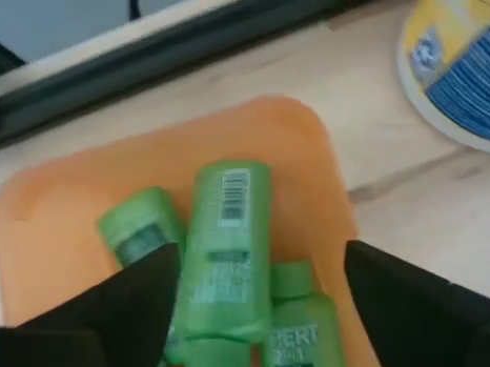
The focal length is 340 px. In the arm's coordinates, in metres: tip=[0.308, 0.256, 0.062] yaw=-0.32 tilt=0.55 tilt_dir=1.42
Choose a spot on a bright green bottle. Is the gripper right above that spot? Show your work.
Bright green bottle: pixel (139, 226)
Where the gripper would land: (269, 255)
Gap right in the image ≈ -0.058 m
Gap up in the image ≈ 0.013 m
Image right, in the arm's axes = (cos(yaw), sin(yaw)) = (cos(-0.32), sin(-0.32)) = (0.949, -0.315)
Image up, in the arm's axes = (-sin(yaw), cos(yaw)) = (0.315, 0.949)
Move = gap right × image right + gap up × image up = -0.058 × (0.949, -0.315) + 0.013 × (0.315, 0.949) = (-0.051, 0.031) m
Target = tip + move = (0.308, 0.256) + (-0.051, 0.031) = (0.257, 0.287) m
Distance to move = √((-0.051)² + 0.031²) = 0.060 m
Lined up (within 0.02 m)? 0.060 ≥ 0.02, so no
